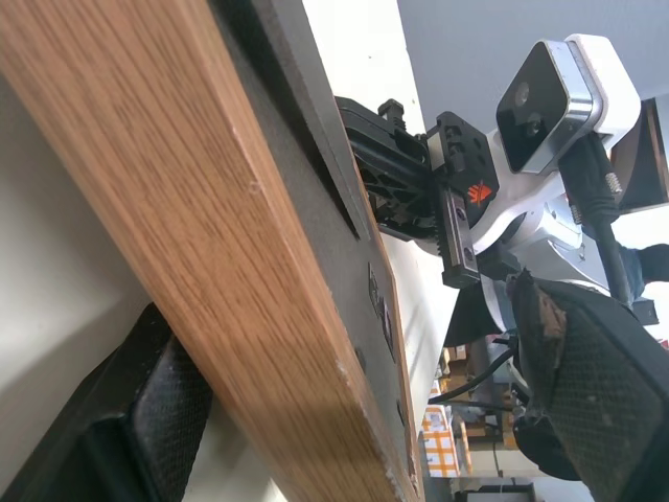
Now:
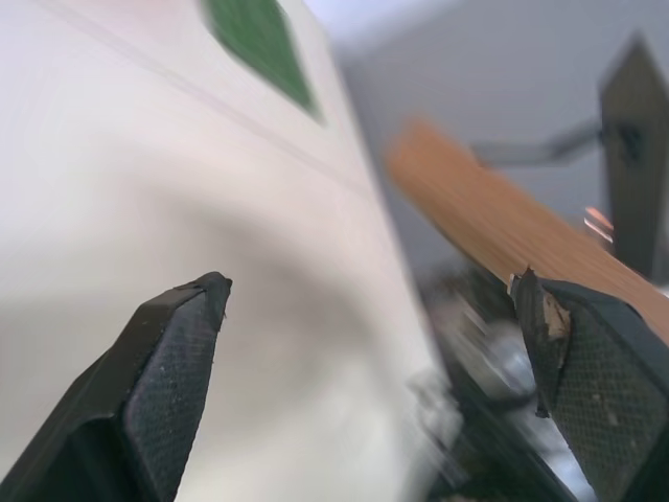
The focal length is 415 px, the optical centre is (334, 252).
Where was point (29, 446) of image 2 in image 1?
on the gripper
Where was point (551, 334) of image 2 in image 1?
on the gripper
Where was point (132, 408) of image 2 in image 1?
on the gripper
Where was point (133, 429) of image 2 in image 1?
on the gripper
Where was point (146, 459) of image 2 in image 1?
on the gripper
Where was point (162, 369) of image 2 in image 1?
on the gripper
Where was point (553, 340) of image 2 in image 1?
on the gripper
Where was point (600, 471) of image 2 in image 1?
on the gripper
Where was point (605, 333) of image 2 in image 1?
on the gripper
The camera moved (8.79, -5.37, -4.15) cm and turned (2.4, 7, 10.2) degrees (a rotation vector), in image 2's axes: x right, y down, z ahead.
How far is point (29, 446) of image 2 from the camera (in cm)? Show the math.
Same point in image 1: it moves with the camera, so can't triangulate
Estimated depth ≈ 5.6 cm
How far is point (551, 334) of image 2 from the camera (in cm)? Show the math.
Same point in image 1: it moves with the camera, so can't triangulate
Estimated depth ≈ 8.2 cm
